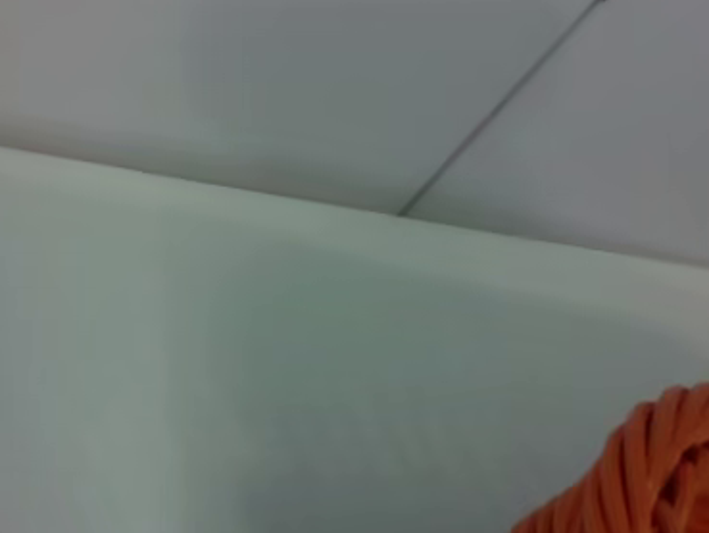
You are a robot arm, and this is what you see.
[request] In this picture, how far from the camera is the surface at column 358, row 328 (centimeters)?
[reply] 37.4 cm.
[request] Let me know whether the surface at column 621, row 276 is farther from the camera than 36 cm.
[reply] yes
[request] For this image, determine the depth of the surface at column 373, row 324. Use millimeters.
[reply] Depth: 379 mm.
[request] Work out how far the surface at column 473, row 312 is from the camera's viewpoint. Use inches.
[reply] 16.0 in from the camera.
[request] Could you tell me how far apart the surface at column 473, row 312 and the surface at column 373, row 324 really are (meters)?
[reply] They're about 0.044 m apart.
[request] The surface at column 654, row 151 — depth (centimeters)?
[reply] 40.6 cm, roughly.
